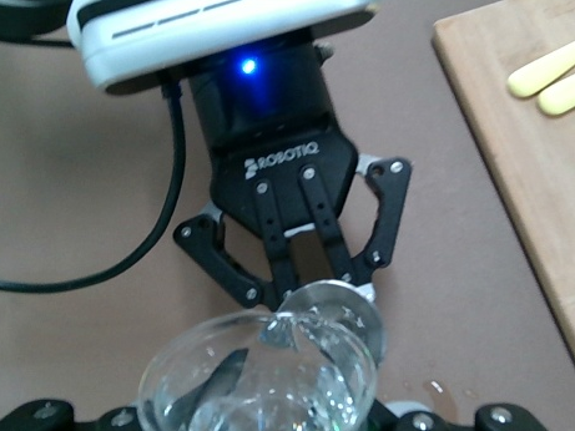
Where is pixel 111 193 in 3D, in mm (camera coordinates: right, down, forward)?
(-147, -19, 413)

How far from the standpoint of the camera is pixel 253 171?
23.1cm

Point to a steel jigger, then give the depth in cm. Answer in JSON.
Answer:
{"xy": [334, 309], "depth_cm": 20.1}

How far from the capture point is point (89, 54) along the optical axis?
183 millimetres

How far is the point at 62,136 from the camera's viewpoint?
443mm

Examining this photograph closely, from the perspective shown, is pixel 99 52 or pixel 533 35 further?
pixel 533 35

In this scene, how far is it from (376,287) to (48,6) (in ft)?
0.839

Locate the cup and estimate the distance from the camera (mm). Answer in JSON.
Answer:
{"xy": [256, 409], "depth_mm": 126}

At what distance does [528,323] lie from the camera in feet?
1.024

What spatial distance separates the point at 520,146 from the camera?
331 millimetres

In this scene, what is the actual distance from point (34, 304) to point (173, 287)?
0.383ft

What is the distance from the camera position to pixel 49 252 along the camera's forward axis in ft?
1.336

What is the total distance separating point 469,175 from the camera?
351 mm

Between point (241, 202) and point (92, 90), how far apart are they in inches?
11.59

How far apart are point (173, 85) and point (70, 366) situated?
0.254 meters

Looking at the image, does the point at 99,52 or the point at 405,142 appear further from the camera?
the point at 405,142

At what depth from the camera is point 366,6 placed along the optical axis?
0.176m

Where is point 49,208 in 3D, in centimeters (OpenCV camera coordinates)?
(-20.2, -0.6, 42.1)

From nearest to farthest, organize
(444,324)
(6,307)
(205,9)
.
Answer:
(205,9) < (444,324) < (6,307)
